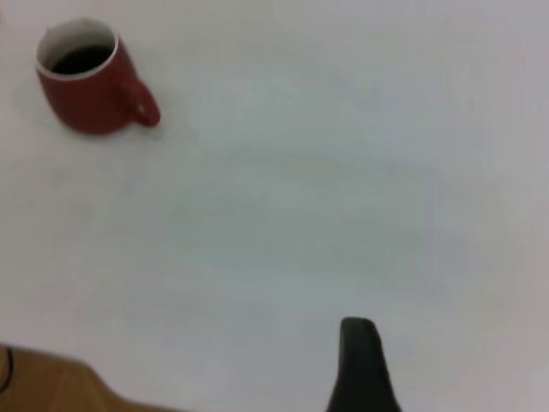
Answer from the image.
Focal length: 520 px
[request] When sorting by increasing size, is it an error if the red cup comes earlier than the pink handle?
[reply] yes
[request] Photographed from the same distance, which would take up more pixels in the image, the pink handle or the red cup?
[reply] the red cup
